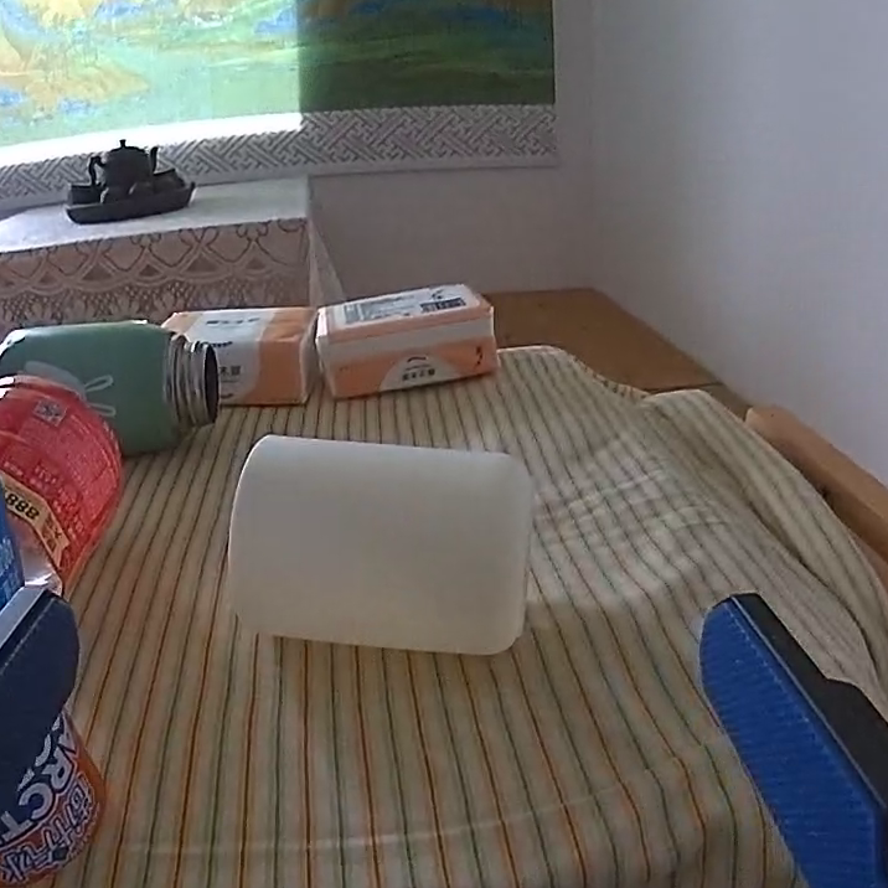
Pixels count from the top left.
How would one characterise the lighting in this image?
Uneven, with a bright area at the upper left
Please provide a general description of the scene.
The photo shows a surface covered with a striped cloth, on which a plain white rounded object lies between two blue gripper jaws. A green bottle, a red package and two orange-and-white packs lie nearby. In the background, a dark teapot set rests on a lace-covered table beneath a colourful landscape picture.
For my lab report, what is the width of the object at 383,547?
9.8 cm
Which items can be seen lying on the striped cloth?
White rounded object, green bottle, two orange-and-white packs, red package, printed drink container
